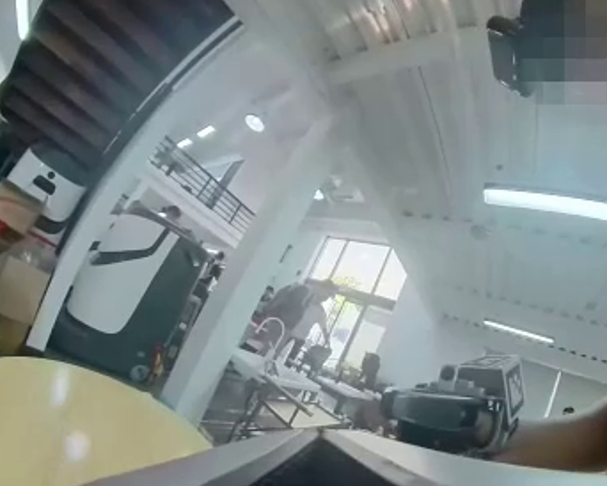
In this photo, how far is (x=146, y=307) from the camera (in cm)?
167.1

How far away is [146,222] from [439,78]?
2109 millimetres

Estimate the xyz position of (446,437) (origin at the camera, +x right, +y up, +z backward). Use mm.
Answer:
(136, -181, -191)

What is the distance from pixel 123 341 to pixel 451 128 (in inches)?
108.24

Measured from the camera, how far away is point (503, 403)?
205 millimetres

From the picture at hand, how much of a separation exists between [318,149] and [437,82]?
991 mm

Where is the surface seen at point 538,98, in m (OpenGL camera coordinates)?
(1.358, 0.939, -1.227)

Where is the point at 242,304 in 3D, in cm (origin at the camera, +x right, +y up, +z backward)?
(-42.1, -40.8, -177.0)

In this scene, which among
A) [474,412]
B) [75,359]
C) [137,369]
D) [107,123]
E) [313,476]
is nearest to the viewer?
[313,476]

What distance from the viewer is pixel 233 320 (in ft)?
5.625

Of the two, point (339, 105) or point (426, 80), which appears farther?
point (339, 105)

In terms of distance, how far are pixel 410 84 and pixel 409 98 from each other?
12.3cm

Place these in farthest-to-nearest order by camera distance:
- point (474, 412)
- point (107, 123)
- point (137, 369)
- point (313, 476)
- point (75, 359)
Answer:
point (107, 123) > point (137, 369) > point (75, 359) > point (474, 412) > point (313, 476)

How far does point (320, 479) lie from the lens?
7.7 cm

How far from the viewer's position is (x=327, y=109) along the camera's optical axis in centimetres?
200.0

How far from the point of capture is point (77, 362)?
4.265 feet

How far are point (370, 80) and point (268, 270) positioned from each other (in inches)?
62.51

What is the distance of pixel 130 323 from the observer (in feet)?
5.189

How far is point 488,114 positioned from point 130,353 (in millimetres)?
2892

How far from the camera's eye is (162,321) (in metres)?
1.741

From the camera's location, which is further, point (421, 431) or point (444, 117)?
point (444, 117)

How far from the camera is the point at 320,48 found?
181.1 centimetres

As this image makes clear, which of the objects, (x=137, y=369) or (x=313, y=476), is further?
(x=137, y=369)
